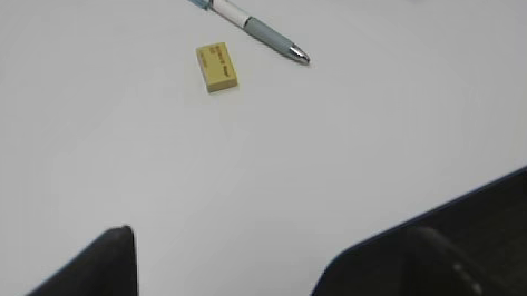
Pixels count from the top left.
* **distance, fingertips to the eraser at (x=218, y=68):** 27 cm
* **tool tip to the pen at (x=234, y=13):** 31 cm
